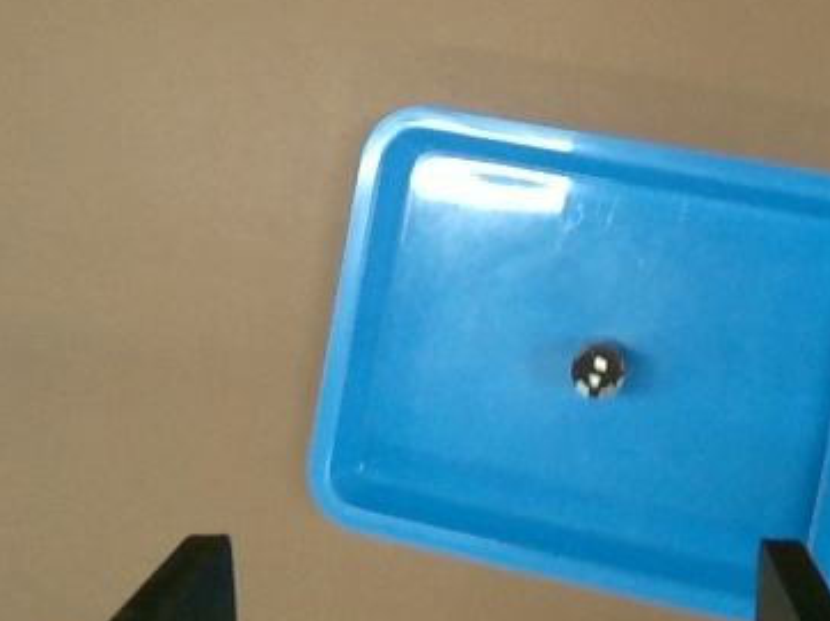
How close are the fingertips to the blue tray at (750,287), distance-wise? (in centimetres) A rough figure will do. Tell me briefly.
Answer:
Something like 40cm.
